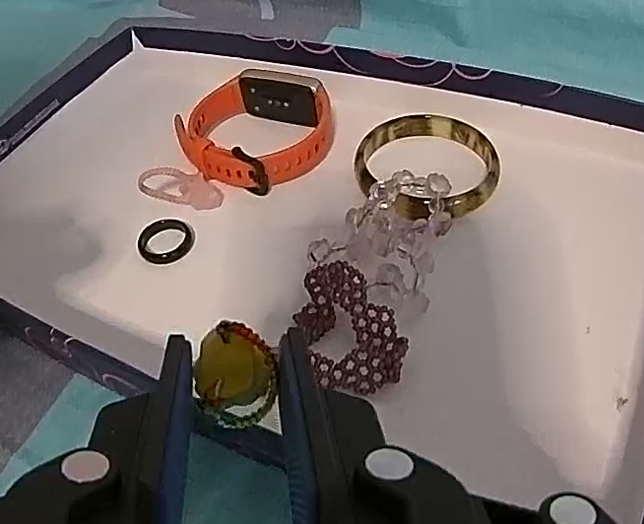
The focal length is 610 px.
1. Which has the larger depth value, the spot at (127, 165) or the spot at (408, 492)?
the spot at (127, 165)
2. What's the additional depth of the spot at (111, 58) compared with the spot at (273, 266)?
3.4 inches
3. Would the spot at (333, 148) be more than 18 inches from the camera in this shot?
no
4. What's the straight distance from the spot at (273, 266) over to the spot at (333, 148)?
2.9 inches
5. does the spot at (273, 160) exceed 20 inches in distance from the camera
no
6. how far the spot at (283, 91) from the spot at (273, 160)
1.8 inches
